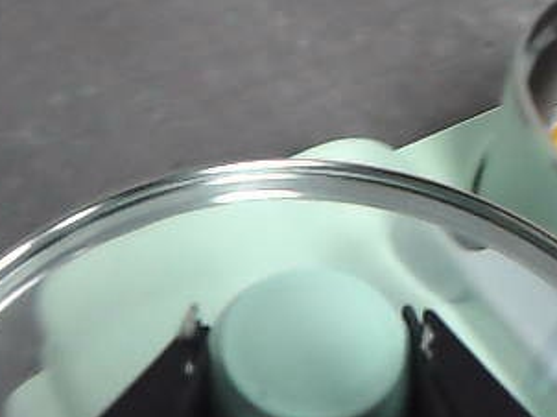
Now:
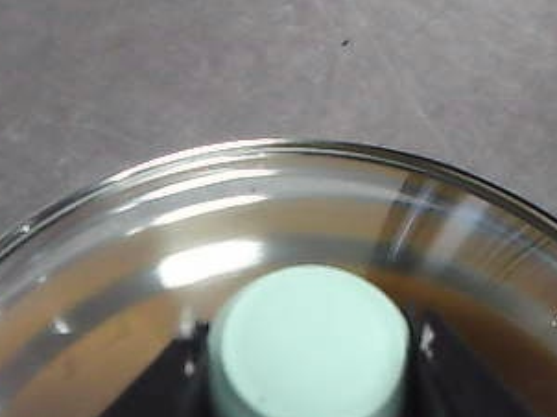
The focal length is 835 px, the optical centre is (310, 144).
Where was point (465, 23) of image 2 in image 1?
out of view
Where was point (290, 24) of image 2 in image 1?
out of view
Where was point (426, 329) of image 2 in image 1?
on the gripper
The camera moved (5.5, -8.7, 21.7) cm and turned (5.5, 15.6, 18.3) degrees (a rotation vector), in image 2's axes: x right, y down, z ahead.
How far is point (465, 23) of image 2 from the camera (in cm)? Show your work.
In image 1: out of view, so can't triangulate
Depth by eye ≈ 51.1 cm
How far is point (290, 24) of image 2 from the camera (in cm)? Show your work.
In image 1: out of view, so can't triangulate
Depth by eye ≈ 50.7 cm
